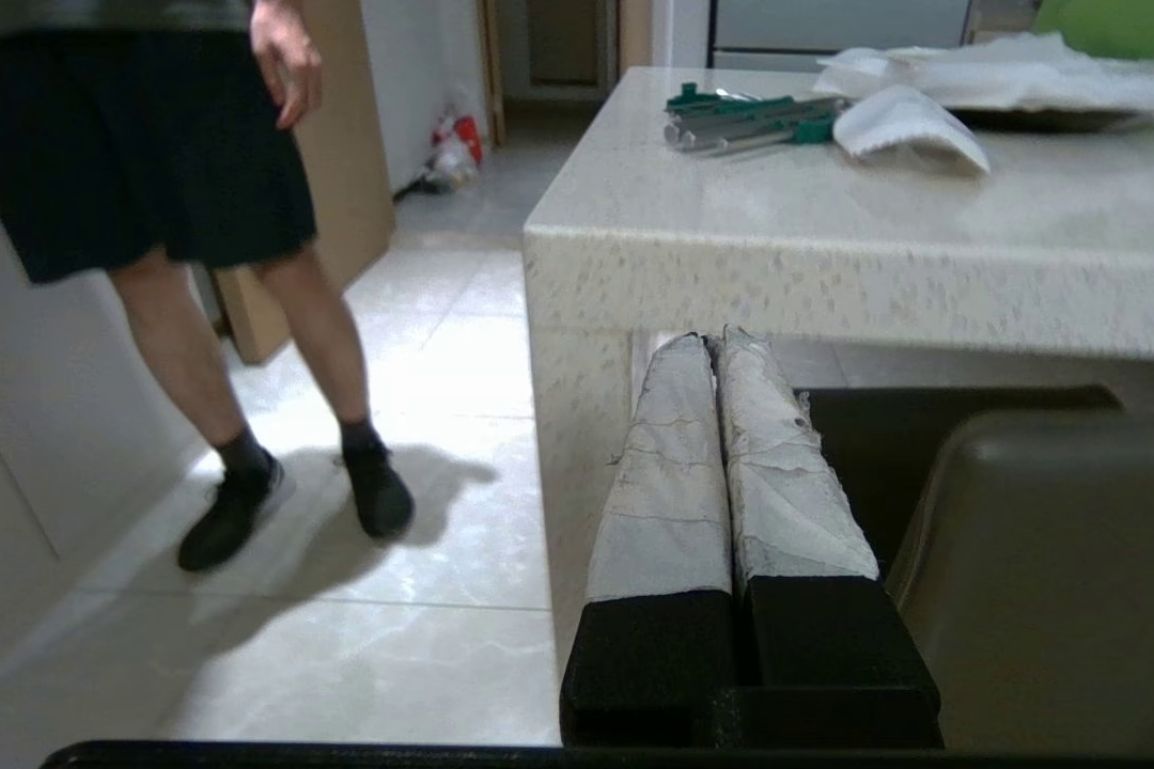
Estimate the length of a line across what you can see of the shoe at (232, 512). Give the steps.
Real size ≈ 20.1 cm
Opposite edges: (194, 571), (257, 475)
Size in the image = √((257 - 194)² + (571 - 475)²) = 115 px
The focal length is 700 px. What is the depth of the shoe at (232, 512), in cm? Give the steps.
Depth = focal length × real size / size in the image = 700 × 20.1 / 115 = 122.3 cm
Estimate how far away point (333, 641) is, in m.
1.112
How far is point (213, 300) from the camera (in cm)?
179.5
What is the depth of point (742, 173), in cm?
30.6
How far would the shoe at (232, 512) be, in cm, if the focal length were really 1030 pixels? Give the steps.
Depth = focal length × real size / size in the image = 1030 × 20.1 / 115 = 180.0 cm
